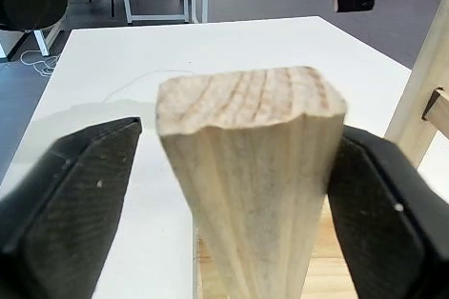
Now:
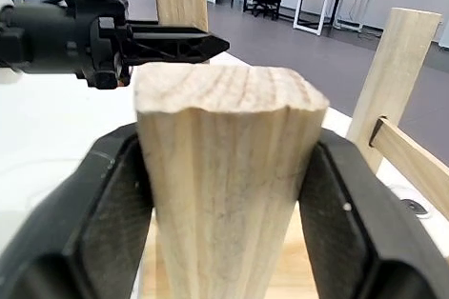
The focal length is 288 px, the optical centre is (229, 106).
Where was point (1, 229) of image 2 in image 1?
hidden
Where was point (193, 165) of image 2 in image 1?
moved
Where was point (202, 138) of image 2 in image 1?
moved
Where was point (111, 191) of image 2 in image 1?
on the gripper
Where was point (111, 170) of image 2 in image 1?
on the gripper
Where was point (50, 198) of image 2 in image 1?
on the gripper
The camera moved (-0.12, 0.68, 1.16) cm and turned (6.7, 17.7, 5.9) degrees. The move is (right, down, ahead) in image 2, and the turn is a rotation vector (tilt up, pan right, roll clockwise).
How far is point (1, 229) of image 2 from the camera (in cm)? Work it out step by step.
Same point in image 1: hidden, so can't triangulate
Depth by eye ≈ 26.1 cm
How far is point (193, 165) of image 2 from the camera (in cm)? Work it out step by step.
Same point in image 1: it moved, so can't triangulate
Depth by eye ≈ 7.1 cm
